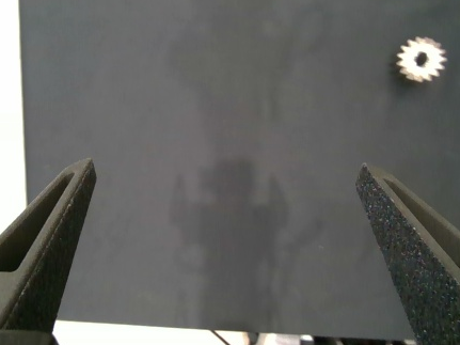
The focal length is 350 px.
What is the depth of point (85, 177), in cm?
11.2
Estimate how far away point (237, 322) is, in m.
0.413
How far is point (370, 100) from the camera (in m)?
0.375
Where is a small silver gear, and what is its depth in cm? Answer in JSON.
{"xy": [422, 56], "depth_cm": 34.7}
